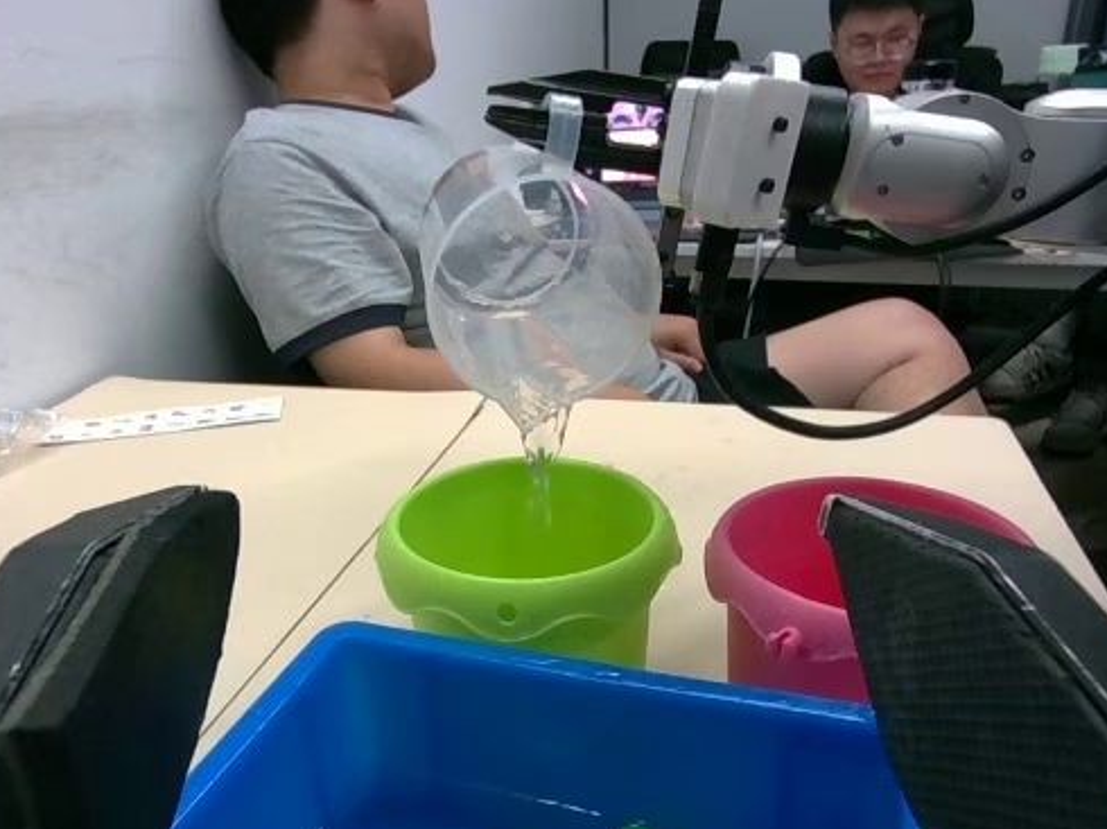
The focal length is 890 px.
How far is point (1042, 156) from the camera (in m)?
0.33
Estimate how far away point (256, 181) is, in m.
0.90
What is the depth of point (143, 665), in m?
0.07
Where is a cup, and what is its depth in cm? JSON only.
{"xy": [536, 288], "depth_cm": 35.1}
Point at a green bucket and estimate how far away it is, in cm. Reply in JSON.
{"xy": [527, 559], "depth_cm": 40.8}
